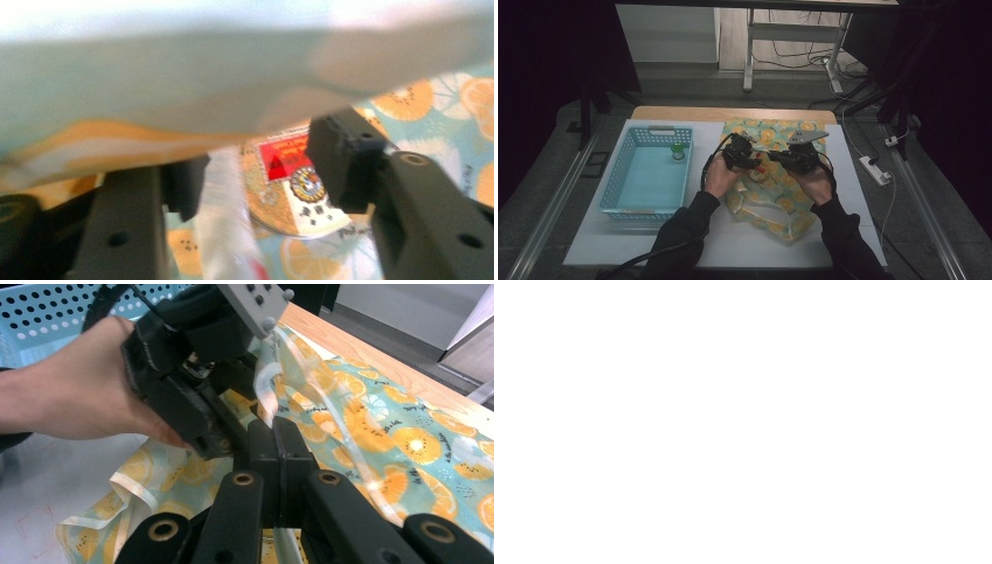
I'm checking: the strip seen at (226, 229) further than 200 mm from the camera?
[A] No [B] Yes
A
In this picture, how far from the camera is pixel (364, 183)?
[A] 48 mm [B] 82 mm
B
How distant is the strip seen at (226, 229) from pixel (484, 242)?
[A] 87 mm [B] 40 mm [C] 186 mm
A
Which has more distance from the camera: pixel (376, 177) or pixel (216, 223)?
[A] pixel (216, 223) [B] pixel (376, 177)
A
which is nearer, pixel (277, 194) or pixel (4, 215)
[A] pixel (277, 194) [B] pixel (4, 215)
B
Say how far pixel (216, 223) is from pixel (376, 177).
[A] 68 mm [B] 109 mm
A
